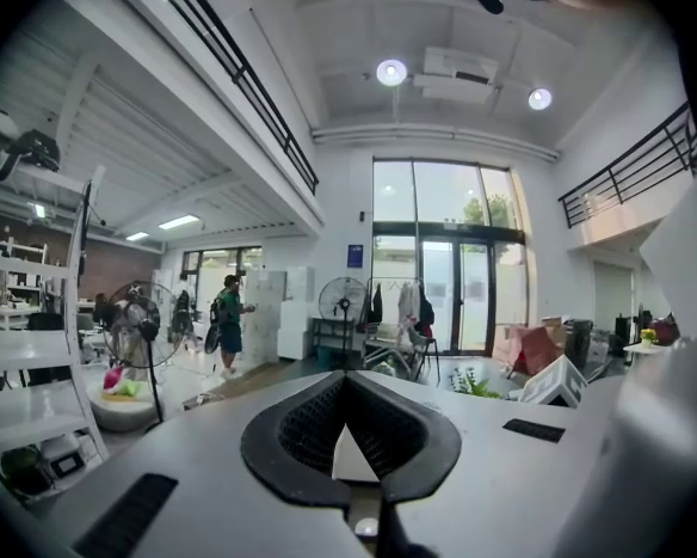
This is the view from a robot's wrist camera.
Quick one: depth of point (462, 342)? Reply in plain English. Seen from the camera, point (462, 342) lies at a depth of 3.256 m.
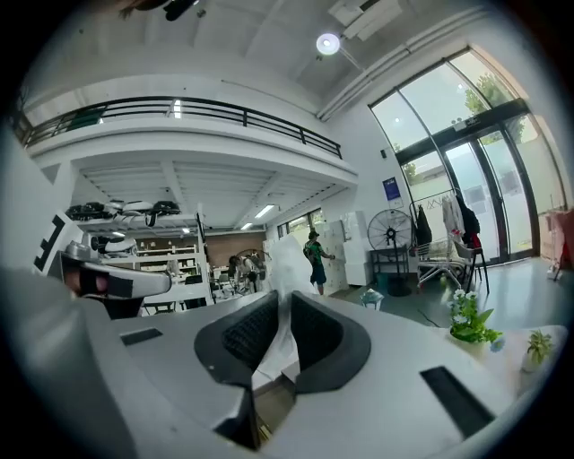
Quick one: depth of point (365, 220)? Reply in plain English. Seen from the camera, point (365, 220) lies at a depth of 3.028 m.
